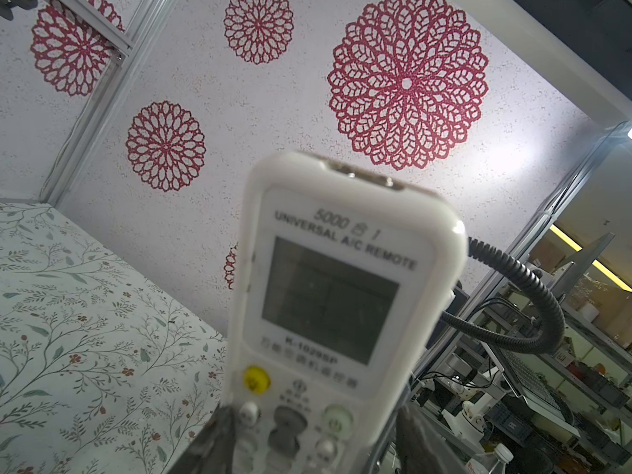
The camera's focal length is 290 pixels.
You're looking through the wrist camera. How would you move to aim straight at the round yellow button? Roughly is fine. Answer in a sentence.
Depth aside, aligning with the round yellow button needs a move of 14 mm left and 28 mm up.
Find the gripper displacement, left-right and up-down in the camera view, that aligns it with the white remote control. Roughly is fine. Answer in a sentence.
The lateral and vertical move bringing the gripper in line with the white remote control is 8 mm right and 63 mm up.
